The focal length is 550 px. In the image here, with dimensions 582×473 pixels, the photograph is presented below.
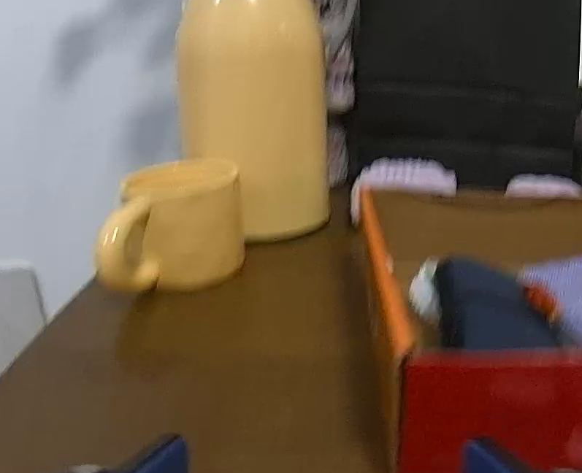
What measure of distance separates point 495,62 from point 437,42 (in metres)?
0.07

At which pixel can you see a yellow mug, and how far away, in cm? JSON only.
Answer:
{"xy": [181, 227], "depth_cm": 39.2}

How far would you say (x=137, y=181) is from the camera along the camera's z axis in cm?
43.5

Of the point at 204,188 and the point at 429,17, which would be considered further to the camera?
the point at 429,17

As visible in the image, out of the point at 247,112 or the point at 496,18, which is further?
the point at 496,18

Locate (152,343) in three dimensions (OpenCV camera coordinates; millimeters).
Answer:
(-89, 67, 336)

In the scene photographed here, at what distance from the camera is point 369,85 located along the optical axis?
60.1 cm

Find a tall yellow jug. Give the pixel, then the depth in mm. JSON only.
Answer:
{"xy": [254, 103], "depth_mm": 455}

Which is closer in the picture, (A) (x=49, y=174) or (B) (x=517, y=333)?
(B) (x=517, y=333)

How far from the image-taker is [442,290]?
11.85 inches

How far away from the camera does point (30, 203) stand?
842mm

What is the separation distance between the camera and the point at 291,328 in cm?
34.6

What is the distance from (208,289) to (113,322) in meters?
0.08

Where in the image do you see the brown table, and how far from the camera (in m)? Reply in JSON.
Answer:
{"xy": [217, 373], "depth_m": 0.302}

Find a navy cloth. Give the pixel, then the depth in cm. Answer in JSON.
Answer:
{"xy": [488, 314], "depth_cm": 26.2}

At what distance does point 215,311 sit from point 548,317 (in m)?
0.22

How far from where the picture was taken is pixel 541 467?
0.19 metres

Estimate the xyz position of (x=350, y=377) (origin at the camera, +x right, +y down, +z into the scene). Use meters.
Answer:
(0.033, 0.077, 0.292)

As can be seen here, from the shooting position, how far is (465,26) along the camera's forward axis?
0.56 m

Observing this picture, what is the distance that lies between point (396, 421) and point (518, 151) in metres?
0.48

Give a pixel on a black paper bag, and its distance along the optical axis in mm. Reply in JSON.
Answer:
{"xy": [473, 52], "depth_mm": 565}

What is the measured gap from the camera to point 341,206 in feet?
1.88
